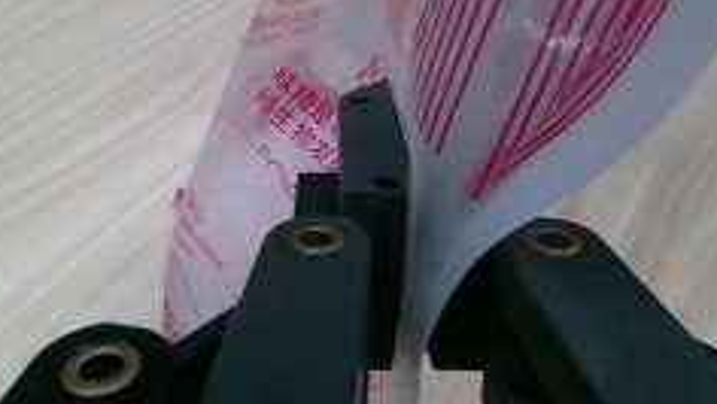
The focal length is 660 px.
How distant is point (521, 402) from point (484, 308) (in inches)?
0.51

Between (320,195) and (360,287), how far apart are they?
0.03 m

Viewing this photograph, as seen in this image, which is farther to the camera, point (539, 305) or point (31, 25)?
point (31, 25)

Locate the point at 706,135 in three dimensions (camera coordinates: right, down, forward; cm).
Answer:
(15.8, -3.1, 29.8)

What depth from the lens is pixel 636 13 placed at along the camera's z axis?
0.07 metres

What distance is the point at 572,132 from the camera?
76mm

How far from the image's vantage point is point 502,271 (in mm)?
78

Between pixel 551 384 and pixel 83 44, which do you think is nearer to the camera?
pixel 551 384

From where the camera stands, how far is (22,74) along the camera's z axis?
0.27 metres

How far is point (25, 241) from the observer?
23.0 centimetres

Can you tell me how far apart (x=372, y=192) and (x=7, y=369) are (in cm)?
16.8

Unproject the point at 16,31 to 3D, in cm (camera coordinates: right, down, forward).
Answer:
(-15.3, -7.6, 28.8)

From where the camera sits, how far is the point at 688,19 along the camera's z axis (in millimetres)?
66

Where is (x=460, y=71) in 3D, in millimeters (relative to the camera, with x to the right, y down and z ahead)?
(14, -18, 87)

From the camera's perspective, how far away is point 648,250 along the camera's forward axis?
257mm

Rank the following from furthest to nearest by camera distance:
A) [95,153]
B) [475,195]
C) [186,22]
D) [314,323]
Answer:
1. [186,22]
2. [95,153]
3. [475,195]
4. [314,323]

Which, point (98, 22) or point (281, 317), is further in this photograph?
point (98, 22)

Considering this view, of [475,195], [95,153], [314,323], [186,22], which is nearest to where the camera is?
[314,323]

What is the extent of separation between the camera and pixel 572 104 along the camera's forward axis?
0.248 feet

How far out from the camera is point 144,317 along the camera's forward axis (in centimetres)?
21.9

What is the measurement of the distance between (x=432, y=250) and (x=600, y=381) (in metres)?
0.03

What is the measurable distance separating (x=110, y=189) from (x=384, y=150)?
17.7 cm
